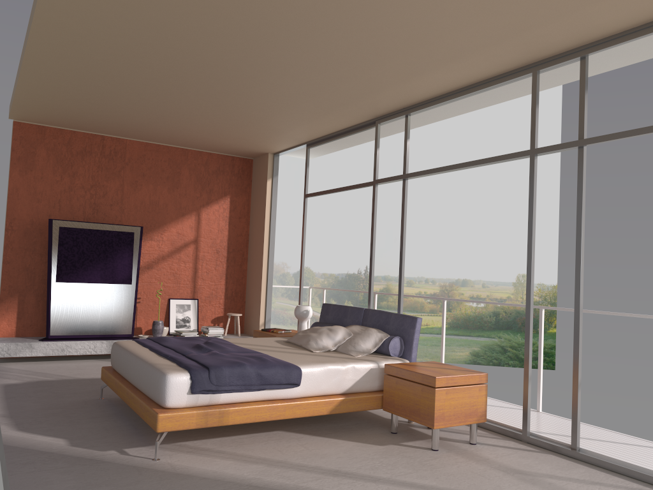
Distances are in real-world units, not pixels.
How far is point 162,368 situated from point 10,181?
488 centimetres

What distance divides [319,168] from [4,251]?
63.5ft

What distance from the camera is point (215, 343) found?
507 cm

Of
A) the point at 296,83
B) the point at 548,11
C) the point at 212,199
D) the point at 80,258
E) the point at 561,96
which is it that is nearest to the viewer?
the point at 548,11

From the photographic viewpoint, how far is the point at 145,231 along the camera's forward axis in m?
8.43

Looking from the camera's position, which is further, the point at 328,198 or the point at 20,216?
the point at 328,198

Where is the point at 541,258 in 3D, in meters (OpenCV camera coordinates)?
(9.33, 0.59, 24.51)

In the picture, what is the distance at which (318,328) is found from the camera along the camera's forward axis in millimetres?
5633

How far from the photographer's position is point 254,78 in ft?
18.0

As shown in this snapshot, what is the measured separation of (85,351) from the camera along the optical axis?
741 centimetres

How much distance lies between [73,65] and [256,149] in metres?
3.59

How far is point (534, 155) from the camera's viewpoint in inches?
186

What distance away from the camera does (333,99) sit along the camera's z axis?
19.8ft

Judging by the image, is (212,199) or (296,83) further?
(212,199)

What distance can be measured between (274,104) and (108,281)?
3.46m

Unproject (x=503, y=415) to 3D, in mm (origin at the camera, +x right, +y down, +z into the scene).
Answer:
(1627, 1568, 5198)

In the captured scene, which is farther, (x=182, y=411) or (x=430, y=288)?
(x=430, y=288)

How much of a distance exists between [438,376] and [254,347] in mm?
1892

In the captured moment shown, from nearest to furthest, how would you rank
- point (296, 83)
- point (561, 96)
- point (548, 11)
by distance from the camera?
point (548, 11) → point (296, 83) → point (561, 96)

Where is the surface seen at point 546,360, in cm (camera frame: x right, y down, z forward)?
(945, 493, 2425)

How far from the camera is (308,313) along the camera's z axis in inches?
265

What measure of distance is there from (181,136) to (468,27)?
5.00m

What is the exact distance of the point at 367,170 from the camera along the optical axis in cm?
2574
